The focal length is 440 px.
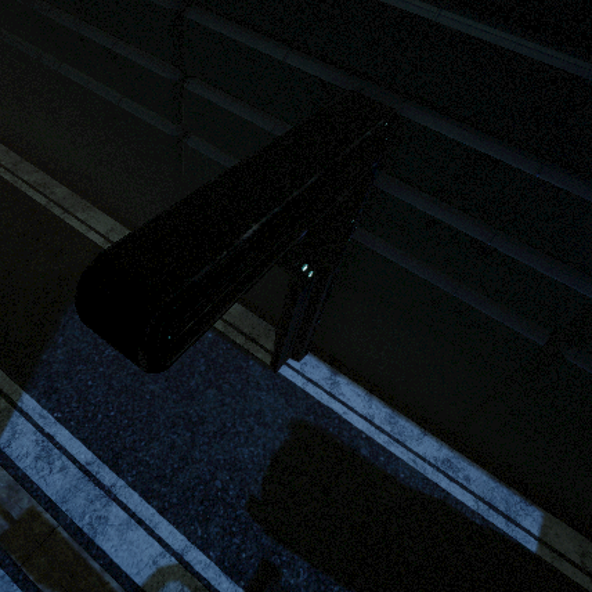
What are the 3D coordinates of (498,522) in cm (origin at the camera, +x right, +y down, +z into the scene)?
(306, 338, 719)

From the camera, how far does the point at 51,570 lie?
5.76m

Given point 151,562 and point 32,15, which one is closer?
point 151,562

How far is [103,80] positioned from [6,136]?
5.28 metres

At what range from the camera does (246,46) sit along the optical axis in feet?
16.6

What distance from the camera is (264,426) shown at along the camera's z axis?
738cm

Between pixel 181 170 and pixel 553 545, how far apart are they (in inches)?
327

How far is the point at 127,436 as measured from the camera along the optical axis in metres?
6.88

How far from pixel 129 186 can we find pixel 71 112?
1.77 metres

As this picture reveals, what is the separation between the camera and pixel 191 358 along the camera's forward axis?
7.86 meters

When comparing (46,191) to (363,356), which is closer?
(363,356)

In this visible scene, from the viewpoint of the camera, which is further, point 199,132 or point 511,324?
point 199,132

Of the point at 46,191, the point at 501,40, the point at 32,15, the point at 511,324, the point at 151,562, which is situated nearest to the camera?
the point at 501,40

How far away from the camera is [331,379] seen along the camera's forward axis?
8.13 metres

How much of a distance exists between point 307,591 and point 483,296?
443cm

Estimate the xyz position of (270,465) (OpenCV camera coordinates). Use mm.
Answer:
(-399, 2539, 7037)

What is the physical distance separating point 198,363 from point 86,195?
16.5 feet

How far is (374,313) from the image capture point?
7.04 meters

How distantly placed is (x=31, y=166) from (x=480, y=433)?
1092cm

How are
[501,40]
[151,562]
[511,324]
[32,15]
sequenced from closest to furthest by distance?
[501,40], [511,324], [151,562], [32,15]

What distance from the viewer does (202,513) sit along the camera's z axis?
6.47 meters

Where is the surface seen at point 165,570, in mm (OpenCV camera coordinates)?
(-1675, 3460, 6006)

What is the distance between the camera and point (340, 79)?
4.75 metres
